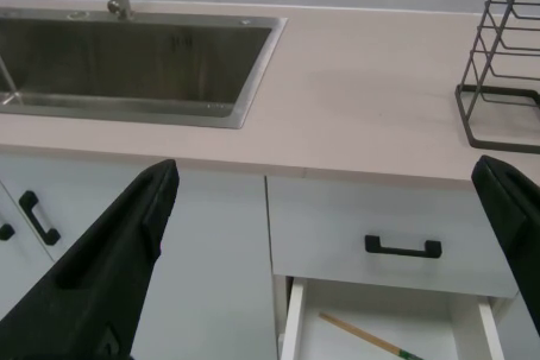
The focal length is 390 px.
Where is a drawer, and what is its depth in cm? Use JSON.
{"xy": [438, 324], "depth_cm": 73.8}
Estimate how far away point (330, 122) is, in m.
0.517
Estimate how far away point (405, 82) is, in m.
0.609
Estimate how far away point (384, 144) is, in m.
0.480
